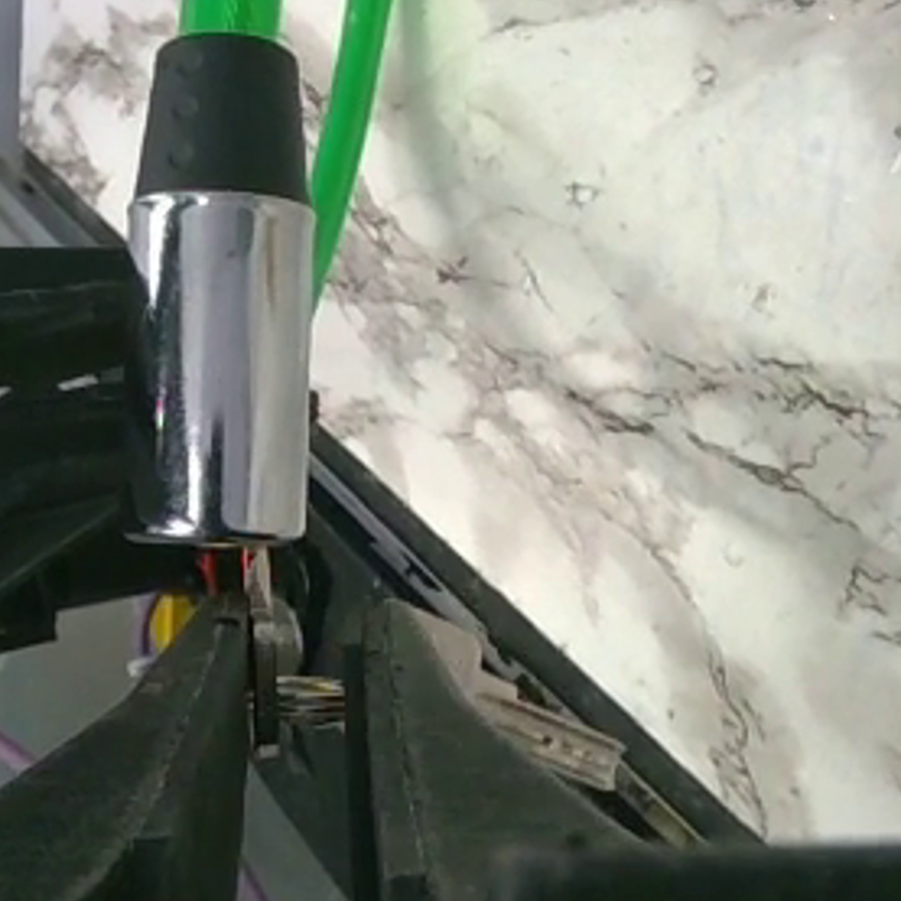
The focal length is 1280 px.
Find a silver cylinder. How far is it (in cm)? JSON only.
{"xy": [222, 258], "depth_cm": 14.1}
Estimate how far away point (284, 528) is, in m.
0.144
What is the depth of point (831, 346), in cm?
25.1
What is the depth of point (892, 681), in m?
0.250
